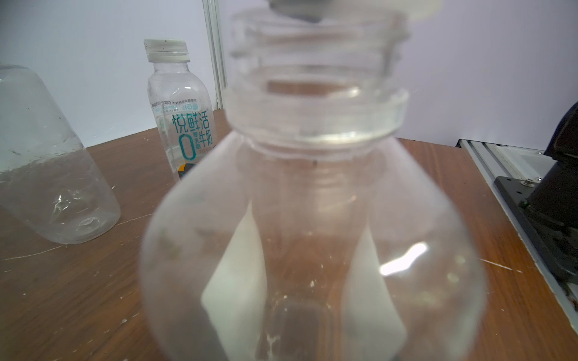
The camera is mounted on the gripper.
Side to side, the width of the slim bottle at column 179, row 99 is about 6.3 centimetres.
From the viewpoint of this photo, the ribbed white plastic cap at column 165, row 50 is 20.0 centimetres away.
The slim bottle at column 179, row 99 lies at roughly 22.0 centimetres from the camera.
